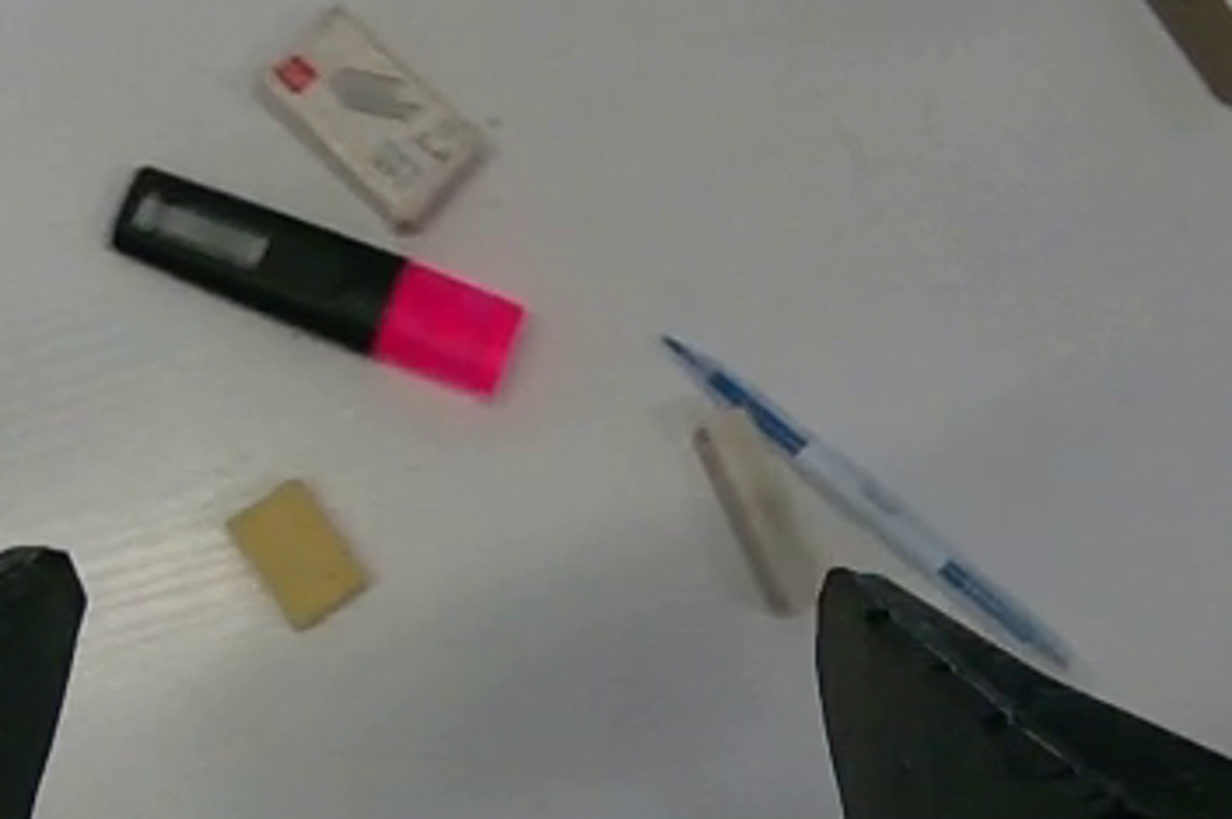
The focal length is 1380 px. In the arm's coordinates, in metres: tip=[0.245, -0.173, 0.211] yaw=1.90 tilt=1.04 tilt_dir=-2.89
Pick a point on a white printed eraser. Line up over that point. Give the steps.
White printed eraser: at (397, 141)
Spot straight below the gripper: (362, 622)
Offset right in the image ~ 0.005 m
Offset up in the image ~ 0.120 m
Image right, in the arm's axes = (cos(yaw), sin(yaw)) = (cos(1.90), sin(1.90)) = (-0.323, 0.946)
Image up, in the arm's axes = (-sin(yaw), cos(yaw)) = (-0.946, -0.323)
Move = offset right * image right + offset up * image up = 0.005 * (-0.323, 0.946) + 0.120 * (-0.946, -0.323) = (-0.115, -0.034) m
Target = tip + move = (0.245, -0.173) + (-0.115, -0.034) = (0.130, -0.207) m
Distance to move = sqrt((-0.115)**2 + (-0.034)**2) = 0.120 m
Lined up before moving (within 0.02 m)? 0.120 >= 0.02, so no
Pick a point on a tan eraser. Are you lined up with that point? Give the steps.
Tan eraser: at (288, 537)
Spot straight below the gripper: (362, 622)
Offset right in the image ~ -0.019 m
Offset up in the image ~ 0.020 m
Image right, in the arm's axes = (cos(yaw), sin(yaw)) = (cos(1.90), sin(1.90)) = (-0.323, 0.946)
Image up, in the arm's axes = (-sin(yaw), cos(yaw)) = (-0.946, -0.323)
Move = offset right * image right + offset up * image up = -0.019 * (-0.323, 0.946) + 0.020 * (-0.946, -0.323) = (-0.013, -0.024) m
Target = tip + move = (0.245, -0.173) + (-0.013, -0.024) = (0.232, -0.197) m
Distance to move = sqrt((-0.013)**2 + (-0.024)**2) = 0.027 m
Lined up (within 0.02 m)? 0.027 >= 0.02, so no
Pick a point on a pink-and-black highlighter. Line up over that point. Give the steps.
Pink-and-black highlighter: at (348, 292)
Spot straight below the gripper: (362, 622)
Offset right in the image ~ -0.006 m
Offset up in the image ~ 0.081 m
Image right, in the arm's axes = (cos(yaw), sin(yaw)) = (cos(1.90), sin(1.90)) = (-0.323, 0.946)
Image up, in the arm's axes = (-sin(yaw), cos(yaw)) = (-0.946, -0.323)
Move = offset right * image right + offset up * image up = -0.006 * (-0.323, 0.946) + 0.081 * (-0.946, -0.323) = (-0.075, -0.032) m
Target = tip + move = (0.245, -0.173) + (-0.075, -0.032) = (0.170, -0.205) m
Distance to move = sqrt((-0.075)**2 + (-0.032)**2) = 0.082 m
Lined up before moving (within 0.02 m)? 0.082 >= 0.02, so no
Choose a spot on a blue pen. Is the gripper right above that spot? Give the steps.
Blue pen: at (824, 467)
Spot straight below the gripper: (362, 622)
Offset right in the image ~ 0.120 m
Offset up in the image ~ 0.041 m
Image right, in the arm's axes = (cos(yaw), sin(yaw)) = (cos(1.90), sin(1.90)) = (-0.323, 0.946)
Image up, in the arm's axes = (-sin(yaw), cos(yaw)) = (-0.946, -0.323)
Move = offset right * image right + offset up * image up = 0.120 * (-0.323, 0.946) + 0.041 * (-0.946, -0.323) = (-0.078, 0.100) m
Target = tip + move = (0.245, -0.173) + (-0.078, 0.100) = (0.167, -0.073) m
Distance to move = sqrt((-0.078)**2 + 0.100**2) = 0.127 m
Lined up (within 0.02 m)? 0.127 >= 0.02, so no
